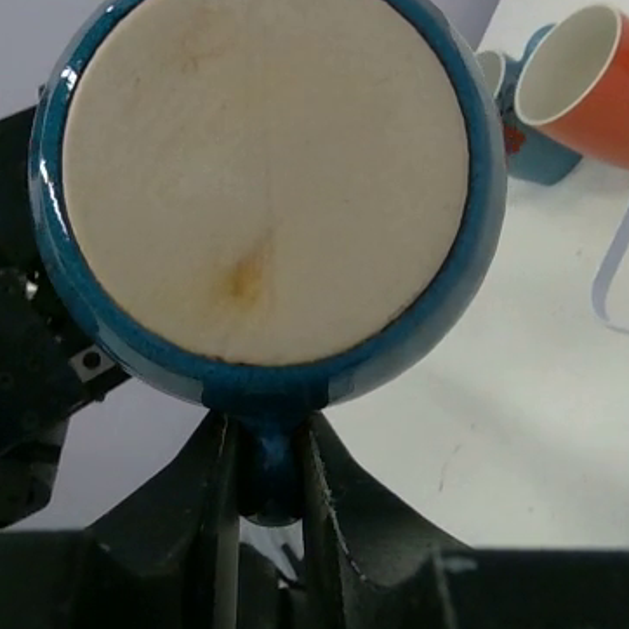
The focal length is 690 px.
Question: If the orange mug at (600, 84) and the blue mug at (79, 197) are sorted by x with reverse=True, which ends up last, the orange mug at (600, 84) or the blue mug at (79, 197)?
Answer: the blue mug

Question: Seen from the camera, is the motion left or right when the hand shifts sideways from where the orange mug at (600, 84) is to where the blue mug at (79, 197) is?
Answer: left

